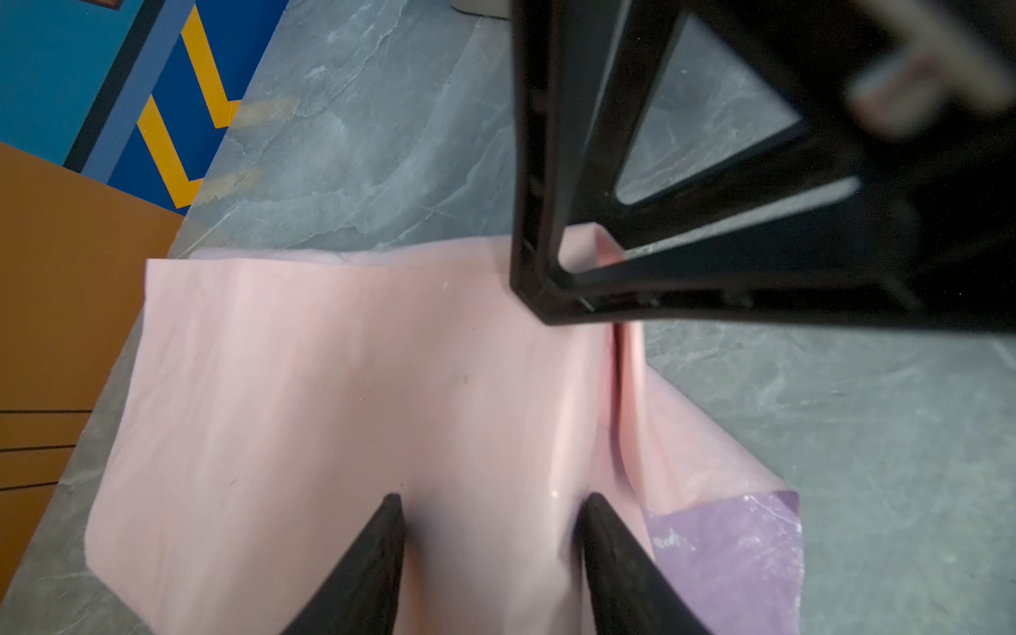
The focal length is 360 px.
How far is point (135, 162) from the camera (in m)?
0.315
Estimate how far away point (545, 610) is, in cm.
7.7
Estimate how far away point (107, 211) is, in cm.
31.1
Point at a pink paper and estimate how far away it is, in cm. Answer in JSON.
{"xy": [330, 384], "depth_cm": 11.5}
